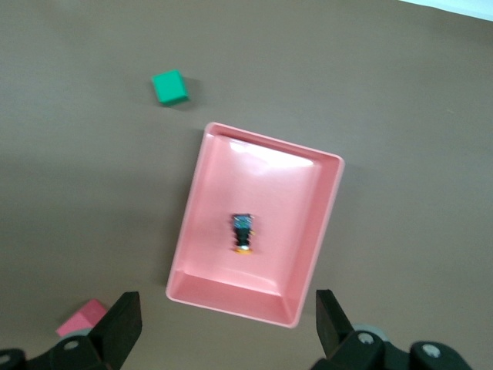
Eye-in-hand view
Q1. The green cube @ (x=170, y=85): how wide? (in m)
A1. Just about 0.056 metres.

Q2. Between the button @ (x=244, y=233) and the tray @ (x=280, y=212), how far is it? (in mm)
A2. Looks like 90 millimetres.

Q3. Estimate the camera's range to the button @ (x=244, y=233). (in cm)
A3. Maybe 58.5 centimetres.

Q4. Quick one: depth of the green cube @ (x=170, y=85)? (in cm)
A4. Around 53.7 centimetres.

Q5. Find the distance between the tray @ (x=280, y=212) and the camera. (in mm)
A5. It's about 618 millimetres away.

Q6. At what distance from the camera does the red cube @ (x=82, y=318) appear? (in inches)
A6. That's 22.3 inches.

